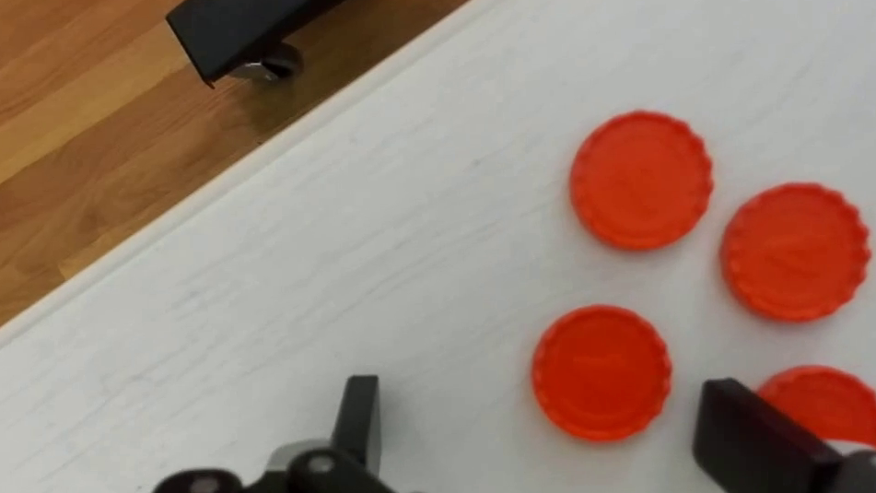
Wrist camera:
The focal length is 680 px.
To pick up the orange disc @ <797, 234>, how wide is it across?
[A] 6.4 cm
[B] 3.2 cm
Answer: B
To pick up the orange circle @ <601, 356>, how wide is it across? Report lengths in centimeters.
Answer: 3.2 cm
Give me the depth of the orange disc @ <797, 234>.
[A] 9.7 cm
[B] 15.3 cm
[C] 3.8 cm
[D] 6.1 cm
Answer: B
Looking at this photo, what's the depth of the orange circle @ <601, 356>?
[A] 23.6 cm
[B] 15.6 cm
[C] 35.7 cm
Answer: B
